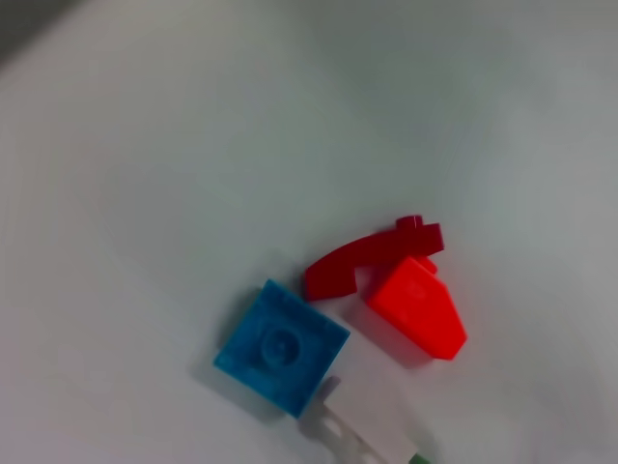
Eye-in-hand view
depth reading for the red block near <415, 302>: 189mm
the red block near <415, 302> breadth: 21mm
real length of the red block near <415, 302>: 31mm
